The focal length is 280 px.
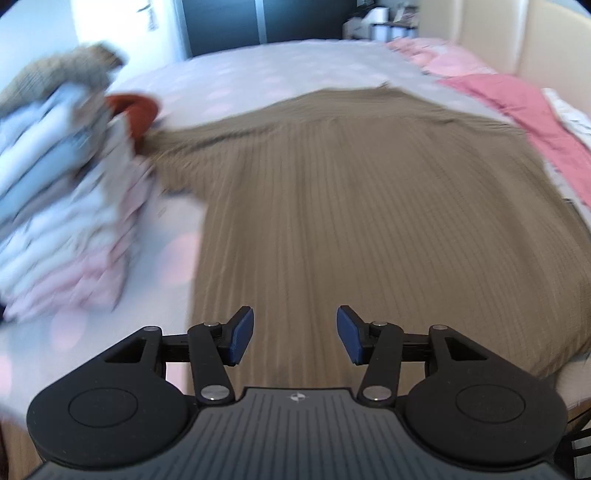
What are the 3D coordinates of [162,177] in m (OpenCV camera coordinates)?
(-0.211, -0.104, 0.387)

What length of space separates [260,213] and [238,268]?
8.4 centimetres

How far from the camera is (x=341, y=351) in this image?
8.96 inches

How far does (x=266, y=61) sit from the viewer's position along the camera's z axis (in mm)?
940

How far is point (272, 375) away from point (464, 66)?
4.174 feet

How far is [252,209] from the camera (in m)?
0.342

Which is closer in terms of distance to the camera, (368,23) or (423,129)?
(423,129)

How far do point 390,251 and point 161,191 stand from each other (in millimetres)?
339

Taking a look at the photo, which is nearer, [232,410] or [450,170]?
[232,410]

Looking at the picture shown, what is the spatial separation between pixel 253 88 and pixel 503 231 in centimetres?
70.3

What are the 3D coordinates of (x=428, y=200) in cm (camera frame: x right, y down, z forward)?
(17.8, -5.8, 33.7)

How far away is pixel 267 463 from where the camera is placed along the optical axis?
3.8 centimetres

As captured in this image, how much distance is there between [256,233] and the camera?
31.8 centimetres

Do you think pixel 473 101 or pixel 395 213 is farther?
pixel 473 101

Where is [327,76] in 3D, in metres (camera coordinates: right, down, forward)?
(0.096, -0.521, 0.738)

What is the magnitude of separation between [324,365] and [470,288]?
7.07 inches

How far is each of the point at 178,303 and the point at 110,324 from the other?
9.2 cm

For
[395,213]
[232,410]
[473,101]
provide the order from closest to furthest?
[232,410] < [395,213] < [473,101]

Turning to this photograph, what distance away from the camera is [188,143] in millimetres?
441

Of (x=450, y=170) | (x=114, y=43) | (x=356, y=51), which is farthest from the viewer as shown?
(x=114, y=43)

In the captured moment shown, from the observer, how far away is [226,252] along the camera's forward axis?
30.0 centimetres

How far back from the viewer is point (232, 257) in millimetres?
297

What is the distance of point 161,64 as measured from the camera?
6.086 ft
